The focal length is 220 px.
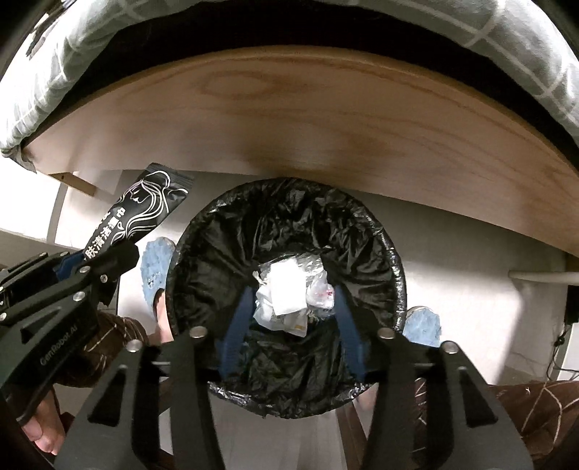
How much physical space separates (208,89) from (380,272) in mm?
248

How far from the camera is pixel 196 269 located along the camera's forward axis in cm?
27.7

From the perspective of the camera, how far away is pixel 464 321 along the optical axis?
41.6 cm

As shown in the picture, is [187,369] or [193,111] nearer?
[187,369]

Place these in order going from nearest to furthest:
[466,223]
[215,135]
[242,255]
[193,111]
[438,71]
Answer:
1. [438,71]
2. [193,111]
3. [215,135]
4. [242,255]
5. [466,223]

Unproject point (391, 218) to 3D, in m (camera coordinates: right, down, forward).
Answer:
(0.219, -0.039, 0.476)

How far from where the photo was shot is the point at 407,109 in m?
0.108

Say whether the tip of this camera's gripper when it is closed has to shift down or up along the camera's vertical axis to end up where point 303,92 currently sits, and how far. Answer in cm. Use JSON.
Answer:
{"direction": "up", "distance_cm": 12.5}

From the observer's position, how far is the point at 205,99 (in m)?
0.132

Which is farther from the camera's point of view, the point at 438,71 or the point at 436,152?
the point at 436,152

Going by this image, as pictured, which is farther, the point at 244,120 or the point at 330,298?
the point at 330,298

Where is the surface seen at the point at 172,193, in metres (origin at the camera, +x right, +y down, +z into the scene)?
(-0.085, -0.029, 0.136)

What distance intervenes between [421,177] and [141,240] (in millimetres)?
658

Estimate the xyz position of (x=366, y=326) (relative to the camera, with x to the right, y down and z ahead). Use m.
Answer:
(0.030, 0.038, 0.084)

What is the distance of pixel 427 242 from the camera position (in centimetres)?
46.0

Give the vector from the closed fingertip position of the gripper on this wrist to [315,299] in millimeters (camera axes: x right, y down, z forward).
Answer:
(37, 85, 283)

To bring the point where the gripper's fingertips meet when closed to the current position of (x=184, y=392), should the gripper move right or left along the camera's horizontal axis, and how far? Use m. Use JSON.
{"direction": "left", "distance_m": 0.032}

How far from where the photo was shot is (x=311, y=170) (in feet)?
0.715

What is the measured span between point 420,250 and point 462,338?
10.83 inches

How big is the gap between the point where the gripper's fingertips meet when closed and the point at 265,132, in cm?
12.9

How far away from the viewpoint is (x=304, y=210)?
0.914 ft

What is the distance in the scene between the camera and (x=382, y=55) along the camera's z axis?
8.3 centimetres

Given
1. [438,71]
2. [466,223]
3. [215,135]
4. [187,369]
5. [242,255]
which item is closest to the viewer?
[187,369]

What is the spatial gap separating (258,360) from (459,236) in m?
0.530

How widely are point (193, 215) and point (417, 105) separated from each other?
53.5 centimetres

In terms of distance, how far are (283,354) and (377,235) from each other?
0.246 m

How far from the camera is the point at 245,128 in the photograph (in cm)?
16.5
